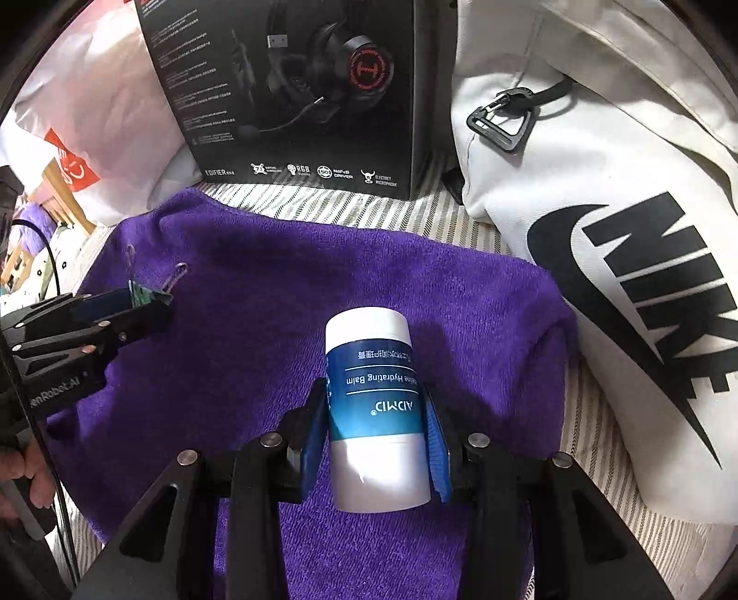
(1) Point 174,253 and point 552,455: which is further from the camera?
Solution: That would be point 174,253.
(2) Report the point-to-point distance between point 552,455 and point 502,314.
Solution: They're about 0.069 m apart.
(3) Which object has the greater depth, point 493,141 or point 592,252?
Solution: Point 493,141 is deeper.
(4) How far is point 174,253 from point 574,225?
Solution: It's about 0.242 m.
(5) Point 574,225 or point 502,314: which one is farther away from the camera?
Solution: Probably point 502,314.
